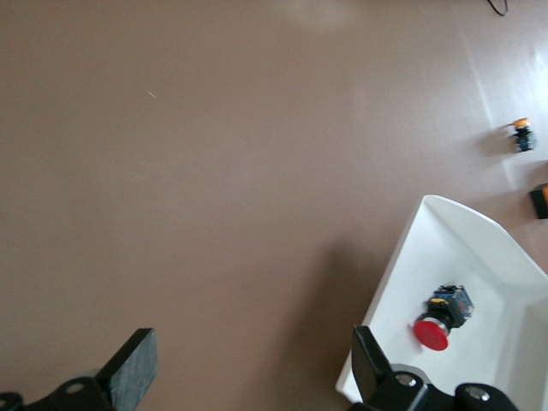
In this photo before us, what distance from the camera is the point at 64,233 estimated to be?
35.9 cm

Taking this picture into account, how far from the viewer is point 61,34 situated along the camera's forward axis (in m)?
0.383

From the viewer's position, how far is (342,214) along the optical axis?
542 mm

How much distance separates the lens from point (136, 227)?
394 millimetres

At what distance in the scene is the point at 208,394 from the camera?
0.405m

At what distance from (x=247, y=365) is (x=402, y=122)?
51.5 cm

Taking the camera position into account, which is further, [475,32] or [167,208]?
[475,32]

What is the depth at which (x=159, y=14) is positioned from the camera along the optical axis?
0.443 m

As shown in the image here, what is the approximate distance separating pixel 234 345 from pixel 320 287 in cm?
15.4

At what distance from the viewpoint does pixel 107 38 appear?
16.04 inches

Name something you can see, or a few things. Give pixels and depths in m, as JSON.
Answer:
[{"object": "drawer", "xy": [445, 248], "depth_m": 0.419}, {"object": "button", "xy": [441, 318], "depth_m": 0.366}]

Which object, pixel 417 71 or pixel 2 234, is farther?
pixel 417 71

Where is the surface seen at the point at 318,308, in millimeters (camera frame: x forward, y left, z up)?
(496, -63, -149)

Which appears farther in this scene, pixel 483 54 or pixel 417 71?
pixel 483 54

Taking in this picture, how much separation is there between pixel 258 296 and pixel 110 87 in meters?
0.325

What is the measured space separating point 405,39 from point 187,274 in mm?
638

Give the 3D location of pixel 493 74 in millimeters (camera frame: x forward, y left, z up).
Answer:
(835, -551, 341)

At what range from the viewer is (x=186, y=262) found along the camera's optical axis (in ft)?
1.364
